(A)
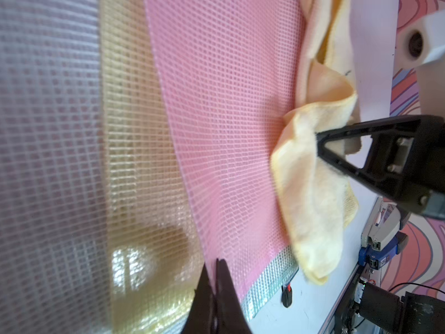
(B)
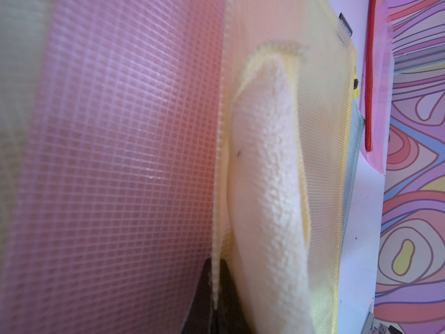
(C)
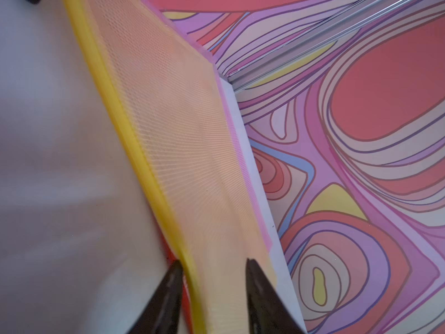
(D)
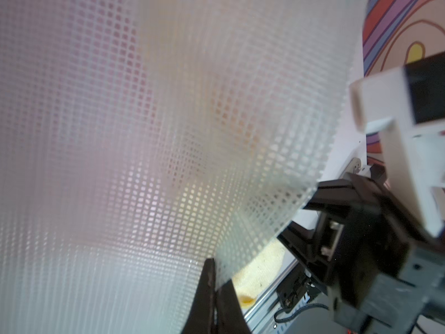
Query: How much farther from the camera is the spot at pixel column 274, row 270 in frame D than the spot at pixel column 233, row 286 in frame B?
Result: 4.7 inches
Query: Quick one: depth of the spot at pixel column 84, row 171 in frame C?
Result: 3.7 inches
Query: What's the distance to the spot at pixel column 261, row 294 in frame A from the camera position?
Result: 6.3 inches
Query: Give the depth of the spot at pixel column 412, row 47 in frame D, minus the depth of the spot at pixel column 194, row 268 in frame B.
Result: 10.3 inches
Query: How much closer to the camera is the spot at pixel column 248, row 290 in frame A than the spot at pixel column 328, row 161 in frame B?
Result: 2.4 inches
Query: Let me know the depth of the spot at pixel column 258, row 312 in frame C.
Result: 2.9 inches
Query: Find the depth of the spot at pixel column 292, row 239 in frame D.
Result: 6.2 inches
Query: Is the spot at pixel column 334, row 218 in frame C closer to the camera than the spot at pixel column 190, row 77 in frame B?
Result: no
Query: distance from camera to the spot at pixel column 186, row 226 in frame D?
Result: 4.6 inches
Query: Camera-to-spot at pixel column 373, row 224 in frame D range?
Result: 4.9 inches
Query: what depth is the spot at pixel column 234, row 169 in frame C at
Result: 11.2 inches
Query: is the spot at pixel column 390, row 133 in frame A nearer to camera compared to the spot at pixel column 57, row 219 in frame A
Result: no
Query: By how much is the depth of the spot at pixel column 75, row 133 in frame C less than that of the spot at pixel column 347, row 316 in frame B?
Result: 9.3 inches
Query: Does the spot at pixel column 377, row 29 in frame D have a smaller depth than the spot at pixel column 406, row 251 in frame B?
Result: yes
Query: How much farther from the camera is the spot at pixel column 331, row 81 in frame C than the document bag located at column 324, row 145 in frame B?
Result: 8.7 inches
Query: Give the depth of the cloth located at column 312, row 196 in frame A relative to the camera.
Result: 6.5 inches
